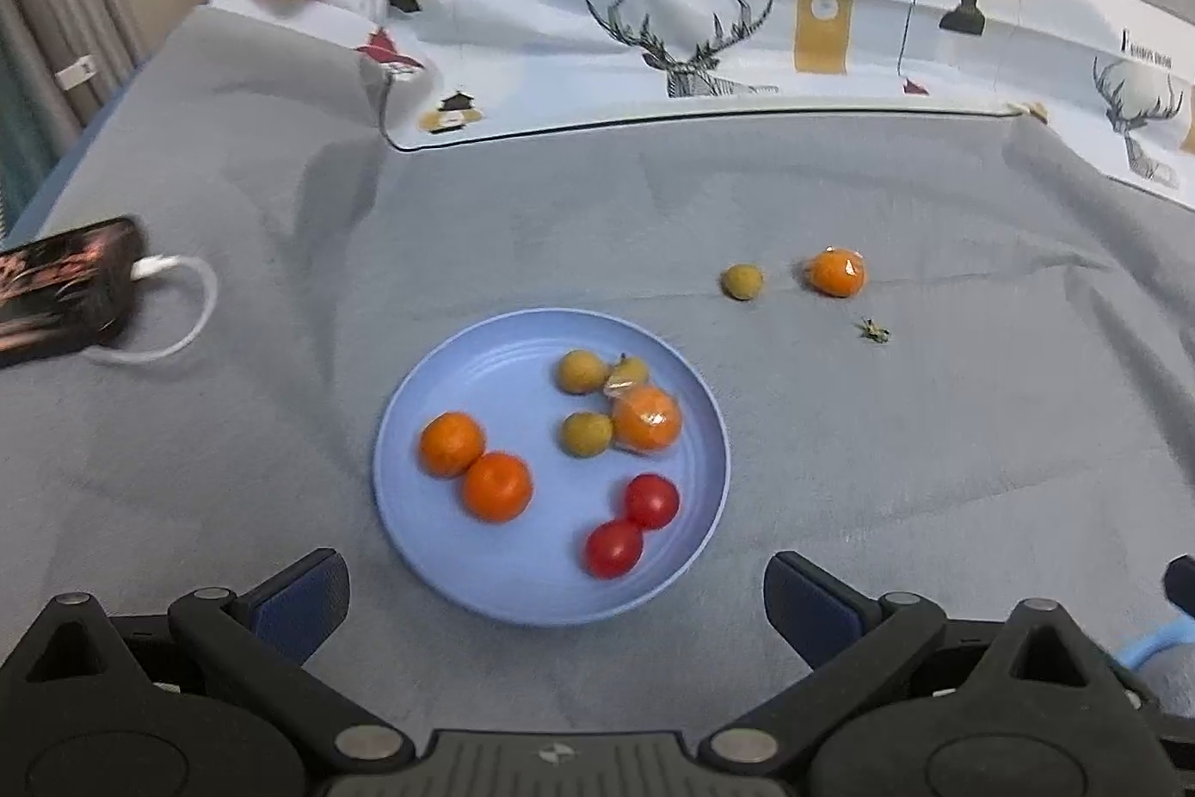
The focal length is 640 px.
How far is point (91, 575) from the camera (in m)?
0.211
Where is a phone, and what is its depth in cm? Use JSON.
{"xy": [59, 293], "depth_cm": 23.9}
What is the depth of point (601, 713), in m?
0.299
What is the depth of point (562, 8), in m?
0.545
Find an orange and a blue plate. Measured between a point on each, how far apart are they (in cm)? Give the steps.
Orange: at (451, 441), depth ≈ 34.4 cm
Blue plate: at (518, 573), depth ≈ 33.4 cm
Gap in the image plane ≈ 7.9 cm
Depth gap = 34.4 − 33.4 = 1.0 cm
Straight-line distance = √(gap in the image plane² + depth gap²) = √(7.9² + 1.0²) = 8.0 cm
